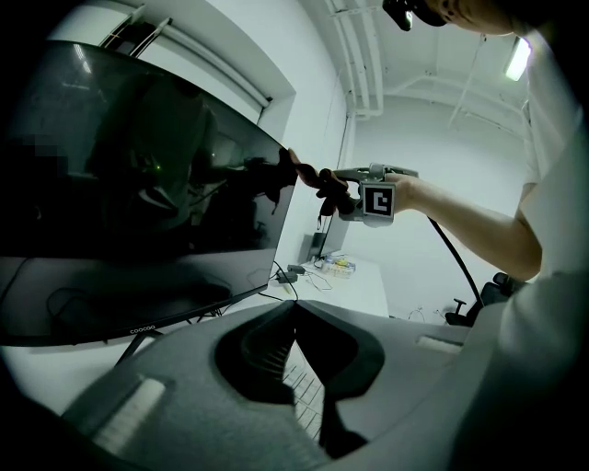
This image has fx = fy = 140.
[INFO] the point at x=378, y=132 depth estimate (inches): 61.7
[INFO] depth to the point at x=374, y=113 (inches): 53.8
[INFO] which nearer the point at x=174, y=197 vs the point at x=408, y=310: point at x=174, y=197
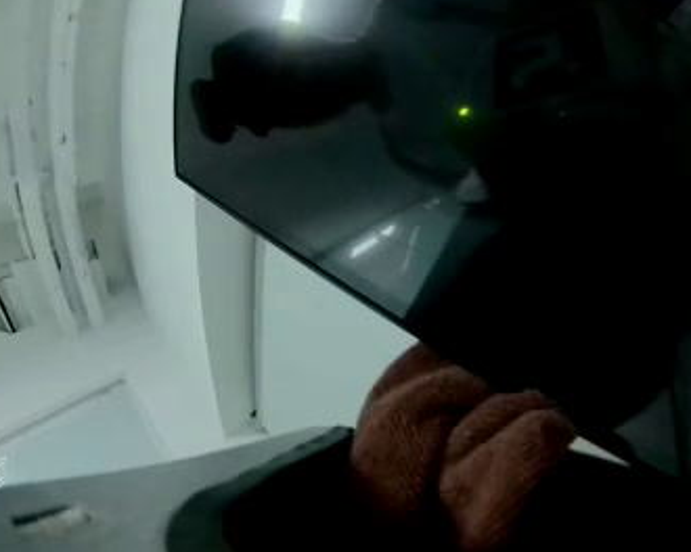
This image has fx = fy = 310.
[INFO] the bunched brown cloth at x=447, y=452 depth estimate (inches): 2.9
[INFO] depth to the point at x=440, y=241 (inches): 2.6
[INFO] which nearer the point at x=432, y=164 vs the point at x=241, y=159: point at x=432, y=164
